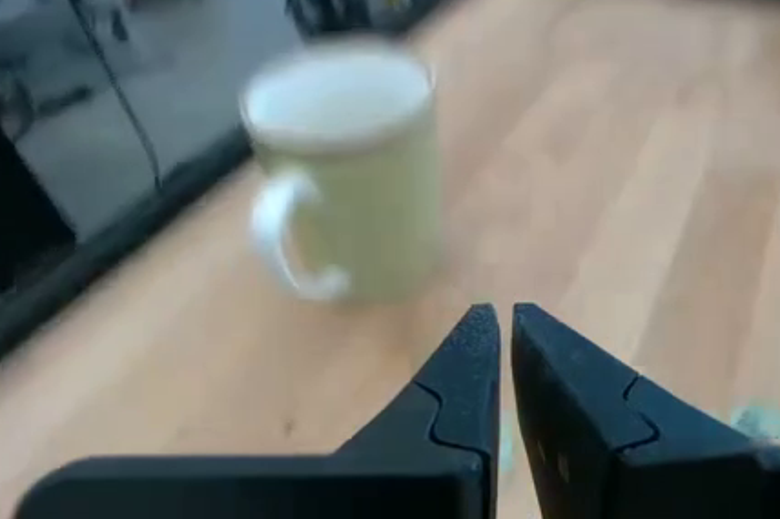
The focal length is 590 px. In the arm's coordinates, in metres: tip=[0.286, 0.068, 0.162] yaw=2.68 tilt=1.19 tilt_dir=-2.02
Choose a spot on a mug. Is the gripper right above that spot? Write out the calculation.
Mug: pixel (339, 102)
Going straight down, the gripper lands: below the picture
Gap right in the picture ≈ -0.068 m
Gap up in the picture ≈ 0.201 m
Picture right, in the arm's axes = (cos(yaw), sin(yaw)) = (cos(2.68), sin(2.68)) = (-0.895, 0.445)
Picture up, in the arm's axes = (-sin(yaw), cos(yaw)) = (-0.445, -0.895)
Move = gap right * picture right + gap up * picture up = -0.068 * (-0.895, 0.445) + 0.201 * (-0.445, -0.895) = (-0.029, -0.210) m
Goal = tip + move = (0.286, 0.068) + (-0.029, -0.210) = (0.257, -0.142) m
Length of the move = sqrt((-0.029)^2 + (-0.210)^2) = 0.212 m
Lined up (within 0.02 m)? 0.212 >= 0.02, so no
